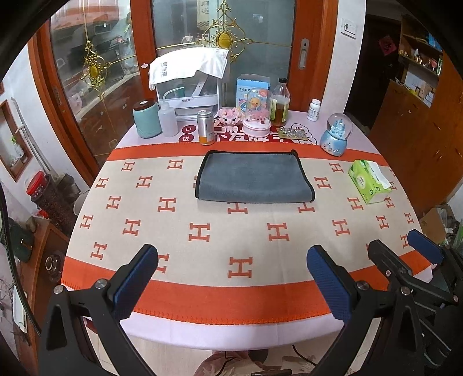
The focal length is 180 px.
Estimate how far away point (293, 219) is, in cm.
40.3
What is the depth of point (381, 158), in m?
0.57
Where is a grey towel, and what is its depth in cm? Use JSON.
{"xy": [255, 177], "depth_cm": 47.0}
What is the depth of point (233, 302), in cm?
29.2
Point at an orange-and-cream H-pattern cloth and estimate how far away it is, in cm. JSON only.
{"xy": [202, 231], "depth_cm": 38.5}
